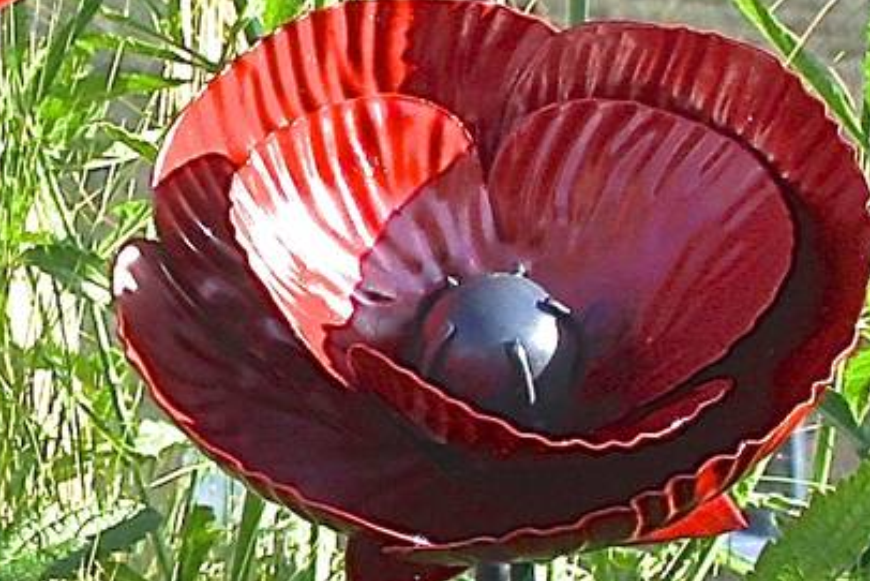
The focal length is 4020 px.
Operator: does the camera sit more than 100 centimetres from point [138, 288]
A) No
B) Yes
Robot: A
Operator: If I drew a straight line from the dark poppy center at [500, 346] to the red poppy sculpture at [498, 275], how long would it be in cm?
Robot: 2 centimetres
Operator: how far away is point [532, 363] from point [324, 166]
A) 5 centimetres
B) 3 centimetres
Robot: A
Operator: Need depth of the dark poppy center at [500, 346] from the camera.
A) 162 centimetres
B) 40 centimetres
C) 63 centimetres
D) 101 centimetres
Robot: C
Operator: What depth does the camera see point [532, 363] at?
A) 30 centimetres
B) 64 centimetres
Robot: B
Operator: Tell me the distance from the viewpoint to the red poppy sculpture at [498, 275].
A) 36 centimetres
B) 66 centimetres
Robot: B
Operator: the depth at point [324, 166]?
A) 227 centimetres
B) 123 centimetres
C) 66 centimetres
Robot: C
